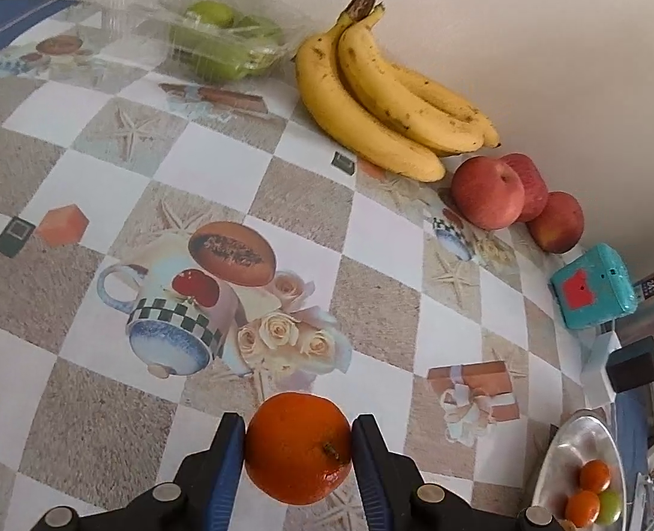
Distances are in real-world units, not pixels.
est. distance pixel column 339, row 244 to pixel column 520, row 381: 0.19 metres
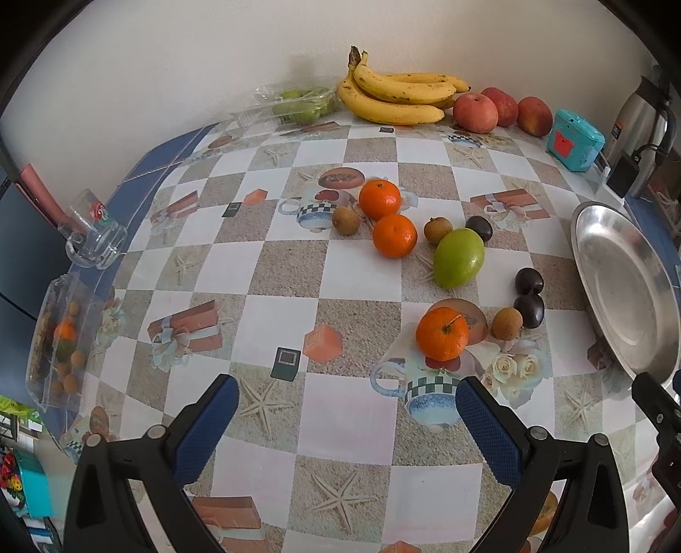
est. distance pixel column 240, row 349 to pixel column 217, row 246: 0.13 metres
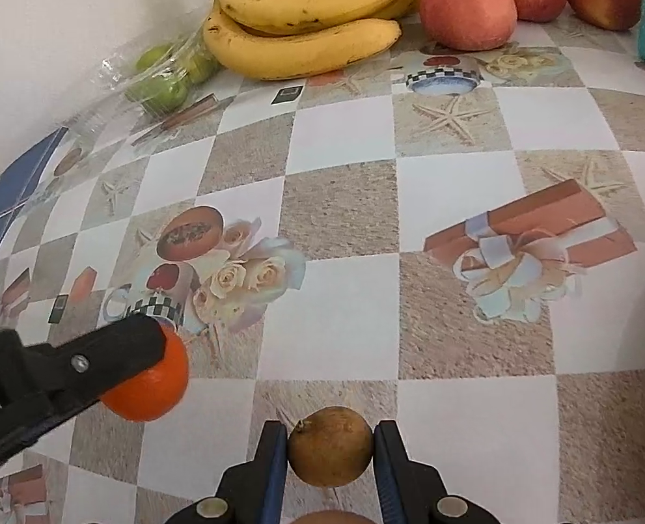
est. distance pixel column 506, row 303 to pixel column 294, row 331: 0.10 metres
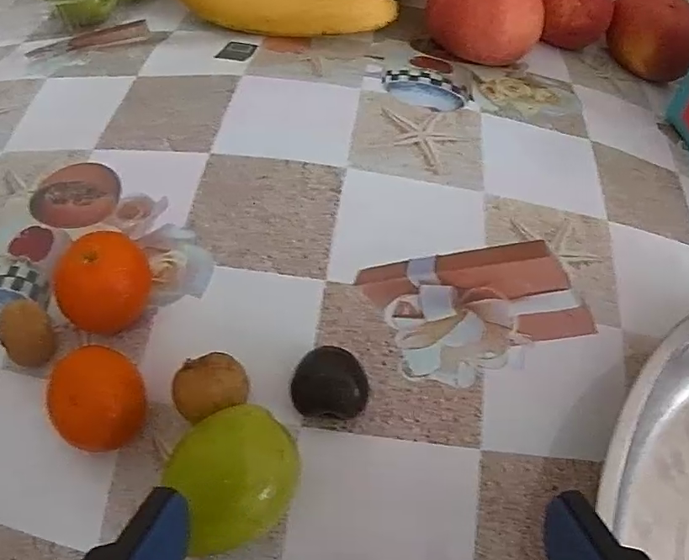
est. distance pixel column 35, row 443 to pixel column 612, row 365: 0.24 metres
